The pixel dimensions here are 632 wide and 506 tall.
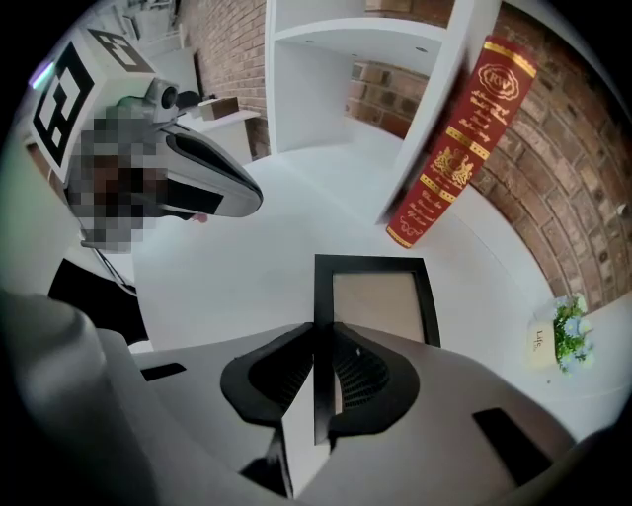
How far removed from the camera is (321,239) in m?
0.210

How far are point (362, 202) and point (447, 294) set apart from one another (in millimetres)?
206

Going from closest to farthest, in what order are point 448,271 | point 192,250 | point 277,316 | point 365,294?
point 365,294, point 277,316, point 192,250, point 448,271

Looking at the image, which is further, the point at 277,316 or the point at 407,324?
the point at 277,316

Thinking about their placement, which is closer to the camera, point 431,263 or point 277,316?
point 277,316

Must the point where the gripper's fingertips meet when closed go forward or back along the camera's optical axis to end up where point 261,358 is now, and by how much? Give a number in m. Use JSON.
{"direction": "back", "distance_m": 0.050}

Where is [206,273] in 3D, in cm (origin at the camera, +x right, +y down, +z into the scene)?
(-15.6, 2.8, 16.8)

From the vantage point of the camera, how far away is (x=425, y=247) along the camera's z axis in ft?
0.737

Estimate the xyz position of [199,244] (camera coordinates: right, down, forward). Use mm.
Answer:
(-186, -11, 186)

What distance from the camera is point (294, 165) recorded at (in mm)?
288

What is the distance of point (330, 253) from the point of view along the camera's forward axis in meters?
0.200

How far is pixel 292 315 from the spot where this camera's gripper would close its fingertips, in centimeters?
6.1

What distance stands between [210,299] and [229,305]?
2.8 centimetres

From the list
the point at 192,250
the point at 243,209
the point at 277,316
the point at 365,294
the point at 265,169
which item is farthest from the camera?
the point at 265,169

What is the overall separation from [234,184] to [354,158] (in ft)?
1.048

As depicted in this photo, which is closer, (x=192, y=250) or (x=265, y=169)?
(x=192, y=250)

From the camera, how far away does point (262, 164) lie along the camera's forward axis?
0.289 meters

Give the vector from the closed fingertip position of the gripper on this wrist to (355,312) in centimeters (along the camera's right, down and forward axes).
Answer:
(3.5, 0.0, 1.6)

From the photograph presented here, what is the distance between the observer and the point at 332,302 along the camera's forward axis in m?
0.121

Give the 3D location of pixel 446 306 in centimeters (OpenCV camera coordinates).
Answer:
(18.2, 8.1, 17.6)

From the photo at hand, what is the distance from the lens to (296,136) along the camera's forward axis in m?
0.293

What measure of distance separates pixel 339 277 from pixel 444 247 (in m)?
0.234

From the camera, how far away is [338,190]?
258mm

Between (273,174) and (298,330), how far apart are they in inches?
11.41

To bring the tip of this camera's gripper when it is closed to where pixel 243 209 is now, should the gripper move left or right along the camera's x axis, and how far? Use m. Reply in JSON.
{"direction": "left", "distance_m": 0.056}

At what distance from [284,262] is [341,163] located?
256 millimetres

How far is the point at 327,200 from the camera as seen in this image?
0.817ft
